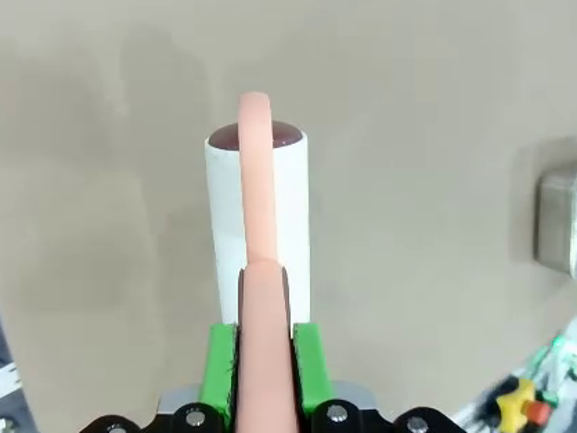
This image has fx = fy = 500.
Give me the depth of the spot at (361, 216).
37.1 centimetres.
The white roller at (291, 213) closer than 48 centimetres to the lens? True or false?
true
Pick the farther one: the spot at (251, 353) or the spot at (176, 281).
Probably the spot at (176, 281).
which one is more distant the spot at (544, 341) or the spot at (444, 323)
That would be the spot at (544, 341).
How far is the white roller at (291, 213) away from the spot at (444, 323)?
My estimate is 31.3 centimetres.
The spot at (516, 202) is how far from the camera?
I'd say 49.7 centimetres.
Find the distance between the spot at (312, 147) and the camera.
Close to 33.7 centimetres.
